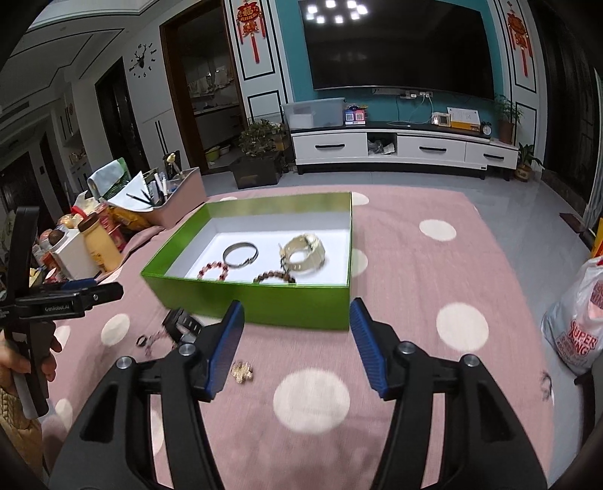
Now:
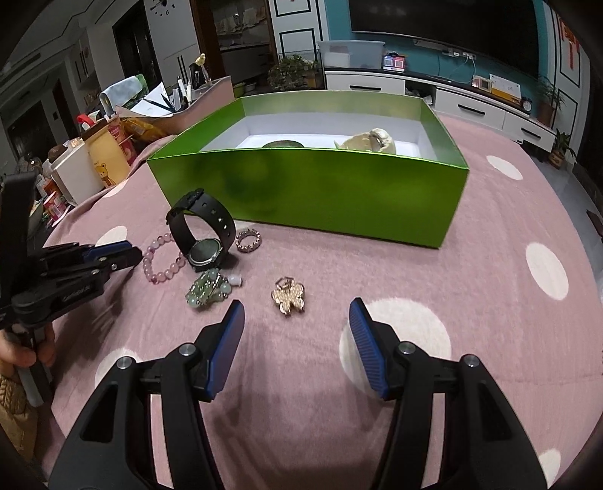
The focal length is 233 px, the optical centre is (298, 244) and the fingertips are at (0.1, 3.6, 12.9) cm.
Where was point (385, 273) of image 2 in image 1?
[305, 353]
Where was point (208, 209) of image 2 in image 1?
[187, 321]
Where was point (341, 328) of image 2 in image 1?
[274, 389]
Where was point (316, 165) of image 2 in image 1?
[258, 289]
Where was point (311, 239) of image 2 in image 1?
[257, 331]
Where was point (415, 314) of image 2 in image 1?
[324, 380]
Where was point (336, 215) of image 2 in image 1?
[270, 317]
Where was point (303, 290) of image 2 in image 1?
[251, 367]
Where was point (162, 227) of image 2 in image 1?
[156, 319]
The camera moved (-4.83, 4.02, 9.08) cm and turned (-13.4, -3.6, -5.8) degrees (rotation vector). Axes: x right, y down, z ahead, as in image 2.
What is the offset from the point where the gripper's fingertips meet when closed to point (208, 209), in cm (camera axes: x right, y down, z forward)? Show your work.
Match in image 1: (187, 321)
Lens distortion: too large to triangulate
Estimated depth ≈ 14.0 cm
Right of the camera ≈ -5.7 cm
Down from the camera ≈ -2.3 cm
Offset = (right, down, depth) - fingertips = (-5.7, -2.3, 14.0) - (0.1, 3.6, 12.9) = (-5.8, -5.9, 1.1) cm
Would closing now pinch that exact spot? no
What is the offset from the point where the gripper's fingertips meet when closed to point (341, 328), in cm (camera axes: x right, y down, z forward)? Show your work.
Match in image 1: (274, 389)
Lens distortion: too large to triangulate
Estimated depth ≈ 13.5 cm
Right of the camera ≈ 2.7 cm
Down from the camera ≈ 5.1 cm
Offset = (right, down, depth) - fingertips = (2.7, 5.1, 13.5) - (0.1, 3.6, 12.9) = (2.6, 1.5, 0.6) cm
Would closing now pinch that exact spot? maybe
